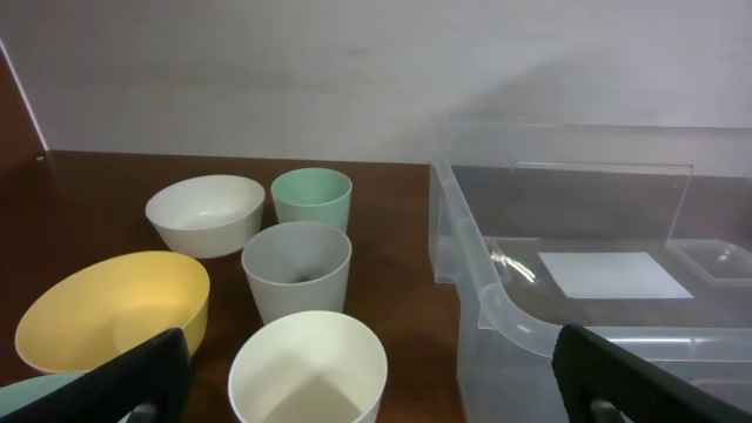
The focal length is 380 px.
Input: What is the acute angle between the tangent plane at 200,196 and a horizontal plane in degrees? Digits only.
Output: 66
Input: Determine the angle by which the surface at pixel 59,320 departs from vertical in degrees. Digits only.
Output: 11
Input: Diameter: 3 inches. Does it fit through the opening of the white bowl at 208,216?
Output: Yes.
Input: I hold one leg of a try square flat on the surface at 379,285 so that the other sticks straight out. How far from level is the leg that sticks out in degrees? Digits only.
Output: 90
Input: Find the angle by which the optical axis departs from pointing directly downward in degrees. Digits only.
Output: 60
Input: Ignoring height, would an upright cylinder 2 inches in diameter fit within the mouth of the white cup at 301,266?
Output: Yes.
